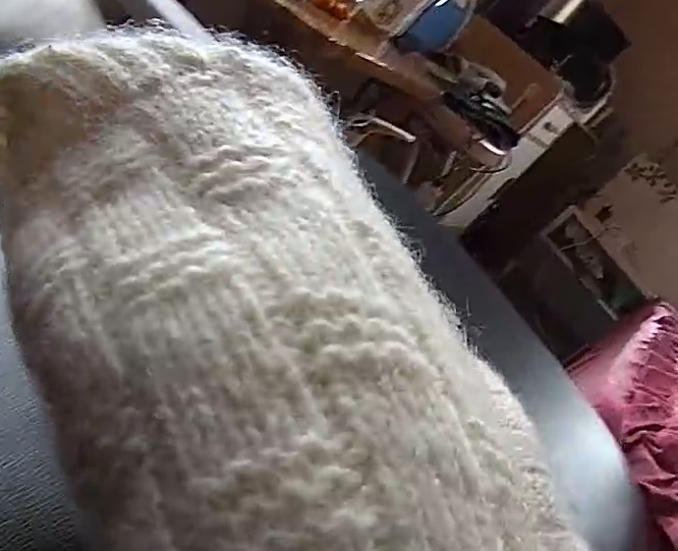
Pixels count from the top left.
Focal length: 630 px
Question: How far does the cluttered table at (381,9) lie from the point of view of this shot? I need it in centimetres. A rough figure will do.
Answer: 147 centimetres.

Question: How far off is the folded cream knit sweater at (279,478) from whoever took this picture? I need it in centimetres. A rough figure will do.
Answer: About 7 centimetres from the camera.

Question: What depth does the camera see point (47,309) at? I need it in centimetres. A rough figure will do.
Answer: It's roughly 9 centimetres from the lens.

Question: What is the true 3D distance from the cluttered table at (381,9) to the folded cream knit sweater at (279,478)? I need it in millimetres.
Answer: Just about 1571 millimetres.

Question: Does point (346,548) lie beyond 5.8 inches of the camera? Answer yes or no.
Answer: No.

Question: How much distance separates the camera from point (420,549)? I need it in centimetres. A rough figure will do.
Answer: The depth is 7 centimetres.

